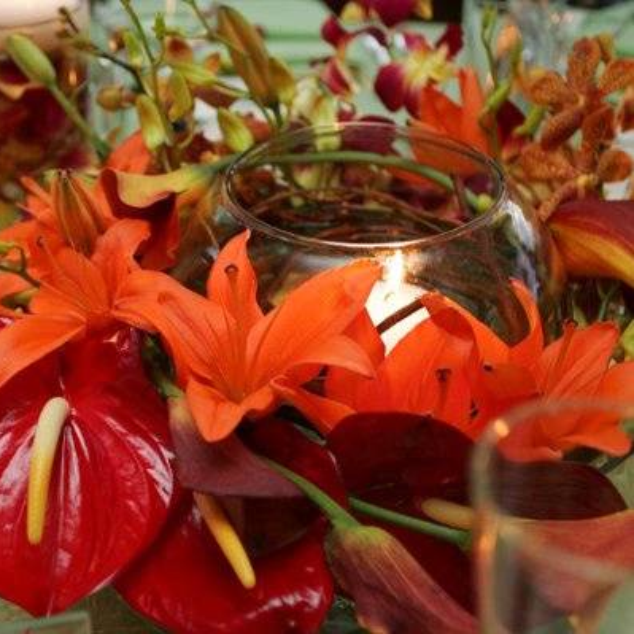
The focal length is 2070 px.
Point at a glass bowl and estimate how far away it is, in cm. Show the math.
Pixel: (380, 221)
Edge pixels: (221, 196), (552, 250)
Span in the image = sqrt((552 - 221)**2 + (250 - 196)**2) = 335 px
Real span ~ 15.0 cm
Depth = focal length * real span / span in the image = 2070 * 15.0 / 335 = 92.7 cm
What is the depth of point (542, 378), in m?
0.811
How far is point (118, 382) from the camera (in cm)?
83.6
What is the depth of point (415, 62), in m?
1.048
